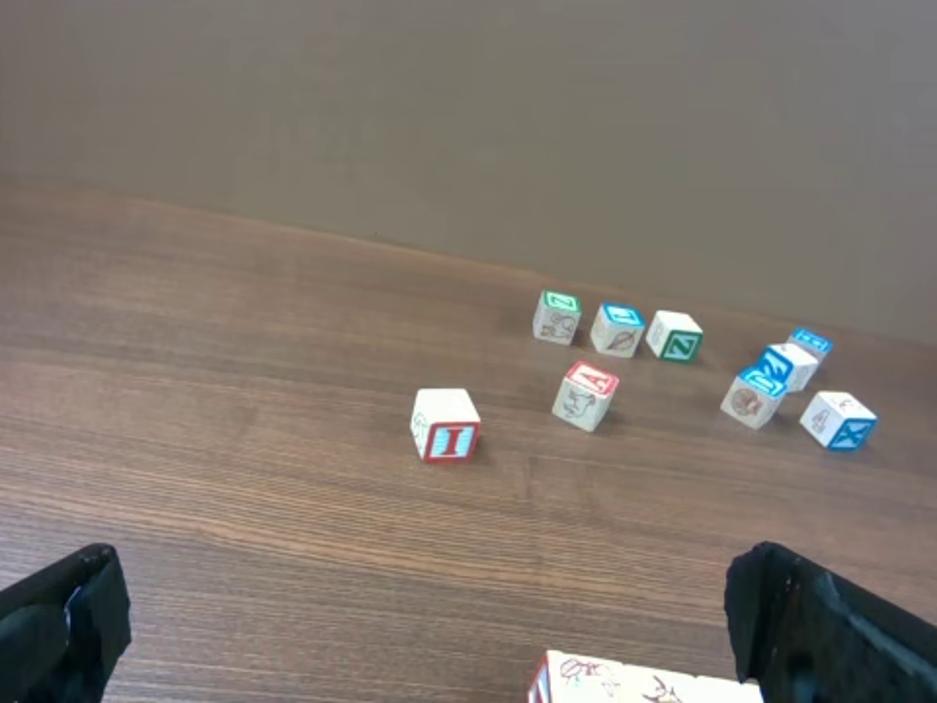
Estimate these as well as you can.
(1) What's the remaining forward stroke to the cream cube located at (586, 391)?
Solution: It's 284 mm.
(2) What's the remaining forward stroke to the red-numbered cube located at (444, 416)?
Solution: It's 229 mm.
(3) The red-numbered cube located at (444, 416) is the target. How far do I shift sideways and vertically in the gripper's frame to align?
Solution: It's 2 mm to the right and 114 mm down.
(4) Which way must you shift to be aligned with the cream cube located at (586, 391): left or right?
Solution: Easy: right.
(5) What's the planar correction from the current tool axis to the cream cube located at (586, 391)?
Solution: The alignment correction needed for the cream cube located at (586, 391) in the gripper's own frame is 94 mm to the right and 129 mm down.
